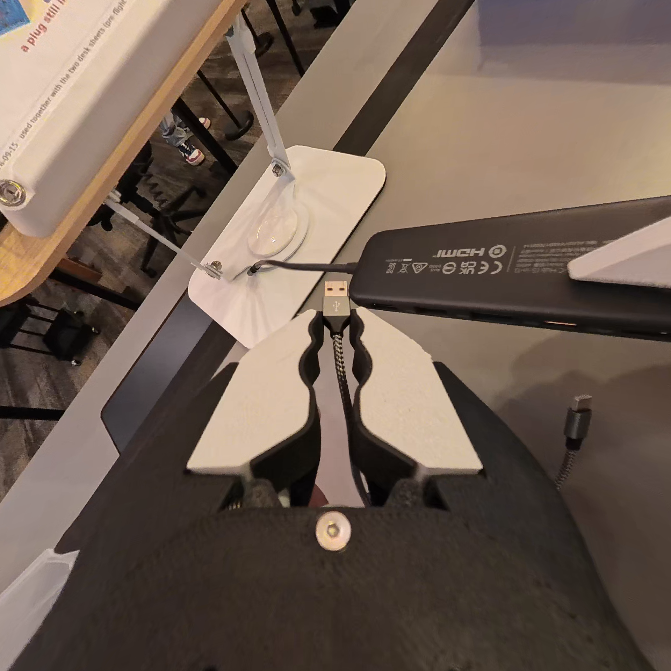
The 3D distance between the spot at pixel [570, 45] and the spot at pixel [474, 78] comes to 7.3 centimeters.
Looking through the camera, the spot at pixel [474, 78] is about 26.9 centimeters away.
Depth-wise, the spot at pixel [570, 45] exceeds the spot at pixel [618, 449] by 8.8 centimeters.
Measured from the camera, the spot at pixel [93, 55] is 13.8 centimeters away.
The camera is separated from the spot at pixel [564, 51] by 23.9 centimeters.
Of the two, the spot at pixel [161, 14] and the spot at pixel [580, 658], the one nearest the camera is the spot at pixel [580, 658].
